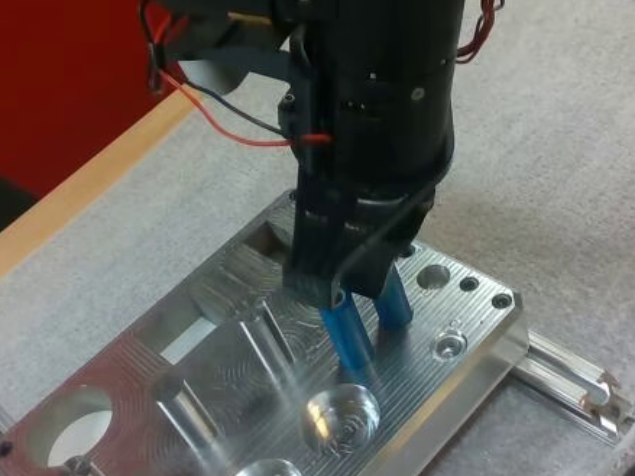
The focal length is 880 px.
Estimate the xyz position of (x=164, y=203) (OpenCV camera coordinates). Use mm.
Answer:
(-114, -26, 664)

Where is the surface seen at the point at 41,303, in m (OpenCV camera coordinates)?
(-0.192, 0.046, 0.626)

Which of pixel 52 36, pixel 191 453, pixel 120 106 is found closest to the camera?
pixel 191 453

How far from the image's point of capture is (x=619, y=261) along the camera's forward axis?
0.51m

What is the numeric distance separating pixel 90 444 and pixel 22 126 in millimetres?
631

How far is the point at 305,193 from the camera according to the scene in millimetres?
353

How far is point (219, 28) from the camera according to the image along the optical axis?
0.34 m

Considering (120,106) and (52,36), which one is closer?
(52,36)

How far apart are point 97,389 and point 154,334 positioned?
42 millimetres

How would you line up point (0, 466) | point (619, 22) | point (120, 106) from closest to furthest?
point (0, 466) → point (619, 22) → point (120, 106)

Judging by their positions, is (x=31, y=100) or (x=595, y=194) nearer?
(x=595, y=194)

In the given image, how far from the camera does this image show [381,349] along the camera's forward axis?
1.447ft

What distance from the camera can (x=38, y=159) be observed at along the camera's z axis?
1.04m

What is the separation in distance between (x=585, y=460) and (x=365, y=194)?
18.6cm

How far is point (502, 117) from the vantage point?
623 mm

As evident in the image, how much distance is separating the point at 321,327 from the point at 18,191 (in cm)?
68.0

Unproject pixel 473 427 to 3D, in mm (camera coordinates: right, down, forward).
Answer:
(82, 100, 457)

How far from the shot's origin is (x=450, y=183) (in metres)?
0.59

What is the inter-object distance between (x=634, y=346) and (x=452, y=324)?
106mm

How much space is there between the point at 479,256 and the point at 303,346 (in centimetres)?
14.2

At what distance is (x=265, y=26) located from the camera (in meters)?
0.33

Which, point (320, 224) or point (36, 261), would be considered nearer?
point (320, 224)

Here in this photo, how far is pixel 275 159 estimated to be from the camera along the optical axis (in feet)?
2.18
